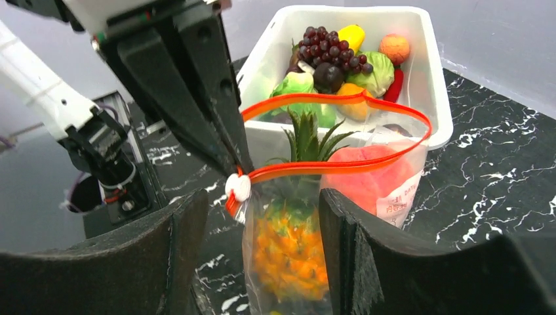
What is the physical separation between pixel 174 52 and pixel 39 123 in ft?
2.42

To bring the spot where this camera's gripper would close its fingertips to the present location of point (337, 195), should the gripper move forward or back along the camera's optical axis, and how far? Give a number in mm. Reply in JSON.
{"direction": "back", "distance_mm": 21}

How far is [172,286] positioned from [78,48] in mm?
740

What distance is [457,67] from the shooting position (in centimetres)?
68.1

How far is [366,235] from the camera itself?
8.2 cm

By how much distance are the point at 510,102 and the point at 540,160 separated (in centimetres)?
16.4

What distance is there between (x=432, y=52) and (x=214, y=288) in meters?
0.50

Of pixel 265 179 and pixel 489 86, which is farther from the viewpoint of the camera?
pixel 489 86

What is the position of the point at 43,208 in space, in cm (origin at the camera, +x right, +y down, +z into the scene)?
(-43.0, 8.8, 51.5)

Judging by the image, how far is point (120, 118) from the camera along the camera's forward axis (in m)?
0.68

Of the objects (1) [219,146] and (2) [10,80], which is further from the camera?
(2) [10,80]

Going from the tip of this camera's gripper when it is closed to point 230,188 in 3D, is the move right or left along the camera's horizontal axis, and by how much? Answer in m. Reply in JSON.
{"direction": "left", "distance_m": 0.022}

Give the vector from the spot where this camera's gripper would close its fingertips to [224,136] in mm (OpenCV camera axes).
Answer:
(-26, -32, 33)

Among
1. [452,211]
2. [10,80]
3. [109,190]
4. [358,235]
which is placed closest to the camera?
[358,235]

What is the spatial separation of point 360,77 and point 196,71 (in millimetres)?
482

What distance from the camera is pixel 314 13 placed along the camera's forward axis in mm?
636

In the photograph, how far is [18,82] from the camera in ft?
1.20

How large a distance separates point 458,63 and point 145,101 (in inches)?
29.58

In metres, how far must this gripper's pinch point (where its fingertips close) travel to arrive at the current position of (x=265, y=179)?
0.04

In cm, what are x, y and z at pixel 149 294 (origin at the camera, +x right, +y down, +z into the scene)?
(-3.7, 3.8, 8.0)

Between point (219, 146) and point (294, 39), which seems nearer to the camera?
point (219, 146)

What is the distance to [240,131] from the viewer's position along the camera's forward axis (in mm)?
185

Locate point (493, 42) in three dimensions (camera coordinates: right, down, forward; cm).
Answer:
(46.0, -25.2, 60.1)

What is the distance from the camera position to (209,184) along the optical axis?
1.690 feet

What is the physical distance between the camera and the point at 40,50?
1.970ft

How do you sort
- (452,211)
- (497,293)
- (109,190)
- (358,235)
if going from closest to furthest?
(497,293) → (358,235) → (452,211) → (109,190)

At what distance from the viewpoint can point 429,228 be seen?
1.378 feet
